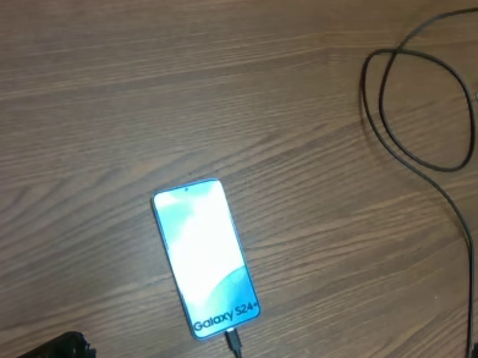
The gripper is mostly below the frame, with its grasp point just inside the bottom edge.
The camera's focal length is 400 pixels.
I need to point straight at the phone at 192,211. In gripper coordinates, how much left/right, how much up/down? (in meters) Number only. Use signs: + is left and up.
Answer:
[0.100, -0.110]
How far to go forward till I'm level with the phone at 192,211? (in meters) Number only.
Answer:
0.308
